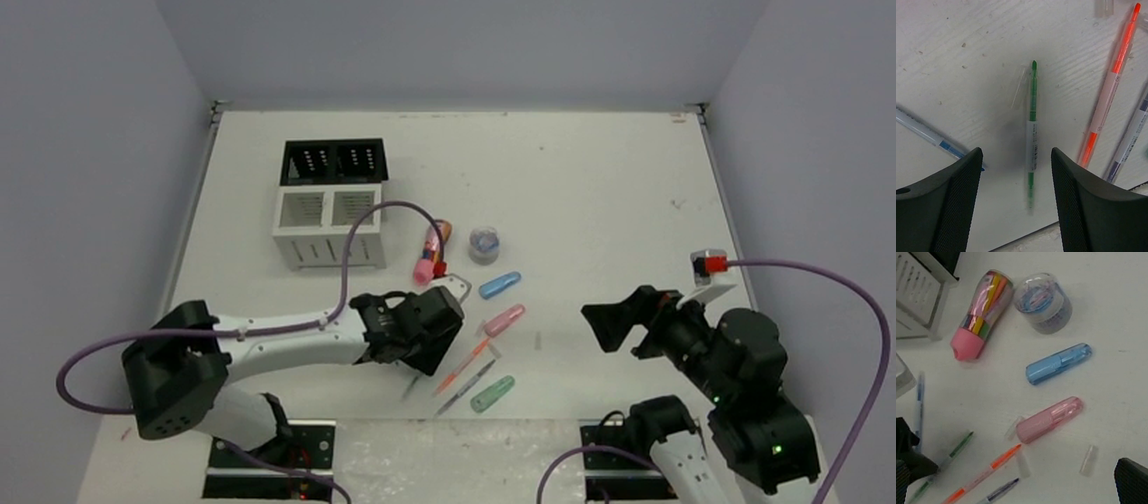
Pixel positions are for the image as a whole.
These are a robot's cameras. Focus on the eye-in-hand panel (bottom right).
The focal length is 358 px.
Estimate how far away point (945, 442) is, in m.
0.50
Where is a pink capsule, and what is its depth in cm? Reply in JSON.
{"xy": [1050, 420], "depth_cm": 41.3}
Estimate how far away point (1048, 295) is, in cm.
42.5
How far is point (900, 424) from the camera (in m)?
0.37
